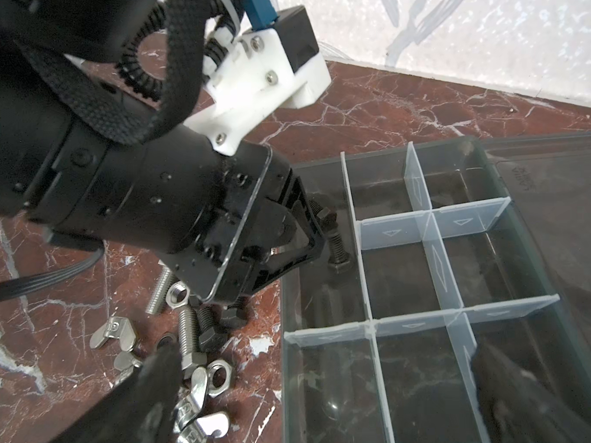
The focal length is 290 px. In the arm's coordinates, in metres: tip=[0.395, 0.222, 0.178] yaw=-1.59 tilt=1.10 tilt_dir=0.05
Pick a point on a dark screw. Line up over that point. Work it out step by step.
Dark screw: pixel (214, 335)
Where the gripper would land: (347, 393)
Offset right in the image: about -0.107 m
Offset up in the image: about 0.037 m
Image right, in the arm's axes = (cos(yaw), sin(yaw)) = (cos(-1.59), sin(-1.59)) = (-0.019, -1.000)
Image up, in the arm's axes = (-sin(yaw), cos(yaw)) = (1.000, -0.019)
Move = offset right * image right + offset up * image up = -0.107 * (-0.019, -1.000) + 0.037 * (1.000, -0.019) = (0.039, 0.106) m
New position = tip + move = (0.395, 0.222) + (0.039, 0.106) = (0.434, 0.328) m
Distance to move = sqrt(0.039^2 + 0.106^2) = 0.113 m
Lined up before the move (within 0.02 m)? 0.113 >= 0.02, so no
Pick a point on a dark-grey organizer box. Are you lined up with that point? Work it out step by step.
Dark-grey organizer box: pixel (480, 229)
Where the gripper would land: (347, 393)
Offset right in the image: about 0.132 m
Offset up in the image: about 0.120 m
Image right, in the arm's axes = (cos(yaw), sin(yaw)) = (cos(-1.59), sin(-1.59)) = (-0.019, -1.000)
Image up, in the arm's axes = (-sin(yaw), cos(yaw)) = (1.000, -0.019)
Move = offset right * image right + offset up * image up = 0.132 * (-0.019, -1.000) + 0.120 * (1.000, -0.019) = (0.117, -0.134) m
New position = tip + move = (0.395, 0.222) + (0.117, -0.134) = (0.512, 0.088) m
Distance to move = sqrt(0.117^2 + (-0.134)^2) = 0.178 m
Lined up (within 0.02 m)? 0.178 >= 0.02, so no
